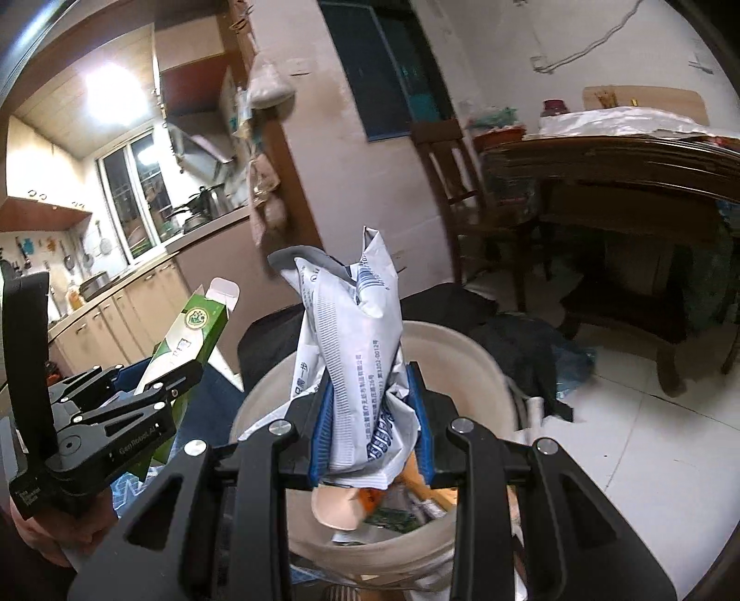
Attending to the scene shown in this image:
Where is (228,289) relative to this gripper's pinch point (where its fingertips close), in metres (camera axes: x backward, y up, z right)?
(-0.104, 0.051, -0.132)

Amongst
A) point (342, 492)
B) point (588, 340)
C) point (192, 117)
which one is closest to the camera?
point (342, 492)

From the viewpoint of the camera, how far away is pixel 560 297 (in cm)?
111.4

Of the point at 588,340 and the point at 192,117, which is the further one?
the point at 192,117

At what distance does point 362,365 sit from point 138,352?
8.340ft

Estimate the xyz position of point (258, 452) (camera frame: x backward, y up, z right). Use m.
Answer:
(-0.064, -0.040, -0.031)

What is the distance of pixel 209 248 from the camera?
3.508ft

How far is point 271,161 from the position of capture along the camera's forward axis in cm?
92.9

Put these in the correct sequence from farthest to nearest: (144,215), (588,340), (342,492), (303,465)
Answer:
(144,215) > (588,340) > (342,492) > (303,465)

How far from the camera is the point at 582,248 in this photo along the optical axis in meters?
1.099

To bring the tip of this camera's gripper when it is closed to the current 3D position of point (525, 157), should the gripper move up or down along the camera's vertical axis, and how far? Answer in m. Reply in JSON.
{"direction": "up", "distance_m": 0.317}

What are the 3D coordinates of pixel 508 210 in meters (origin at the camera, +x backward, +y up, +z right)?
(-1.300, 0.497, 0.709)

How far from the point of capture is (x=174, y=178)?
7.466 ft

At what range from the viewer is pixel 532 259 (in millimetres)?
1327

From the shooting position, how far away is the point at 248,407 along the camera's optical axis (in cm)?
25.2

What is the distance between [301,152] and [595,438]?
1358 mm

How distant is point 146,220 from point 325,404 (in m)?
3.404

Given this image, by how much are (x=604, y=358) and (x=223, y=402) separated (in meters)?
1.217

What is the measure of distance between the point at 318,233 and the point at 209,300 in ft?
2.919

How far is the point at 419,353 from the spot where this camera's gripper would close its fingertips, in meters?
0.185

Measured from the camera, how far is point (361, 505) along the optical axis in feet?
0.833

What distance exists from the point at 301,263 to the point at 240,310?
1225 mm

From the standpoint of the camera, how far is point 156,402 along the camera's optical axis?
119 millimetres

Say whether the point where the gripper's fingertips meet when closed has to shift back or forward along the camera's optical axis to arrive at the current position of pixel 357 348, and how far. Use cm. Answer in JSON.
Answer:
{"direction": "back", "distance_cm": 1.9}

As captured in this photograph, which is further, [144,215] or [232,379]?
[144,215]

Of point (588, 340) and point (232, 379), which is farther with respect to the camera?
point (232, 379)

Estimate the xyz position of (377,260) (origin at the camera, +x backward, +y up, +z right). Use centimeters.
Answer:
(-14.0, 2.2, 0.2)
